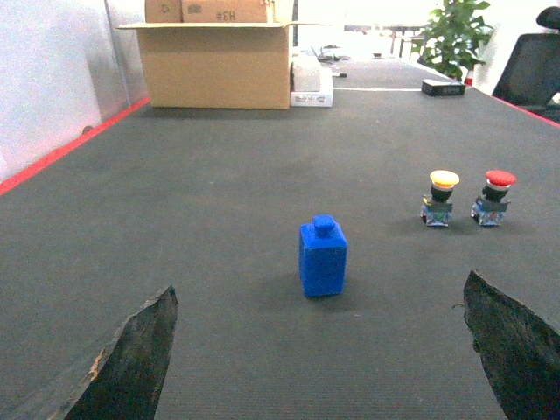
Query: Could you figure out which of the surface at column 142, row 281 and the surface at column 508, row 362 is farther away?
Result: the surface at column 142, row 281
Query: Which of these two is further from the camera: the surface at column 129, row 75, the surface at column 303, row 335?
Result: the surface at column 129, row 75
Query: What's the depth of the surface at column 399, row 138 in this frame?
Result: approx. 91.6 cm
Query: The surface at column 453, row 164 or the surface at column 367, row 252: which one is farther away from the camera?
Result: the surface at column 453, row 164
